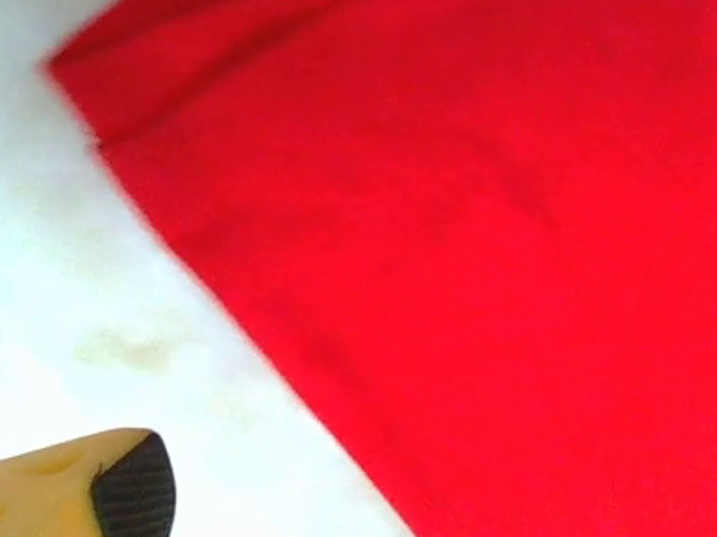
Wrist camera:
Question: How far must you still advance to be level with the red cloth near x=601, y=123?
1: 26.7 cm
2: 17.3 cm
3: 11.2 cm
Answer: 3

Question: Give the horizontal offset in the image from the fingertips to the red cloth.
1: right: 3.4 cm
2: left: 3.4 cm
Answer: 1

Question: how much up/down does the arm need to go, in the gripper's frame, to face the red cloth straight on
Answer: up: 0.7 cm

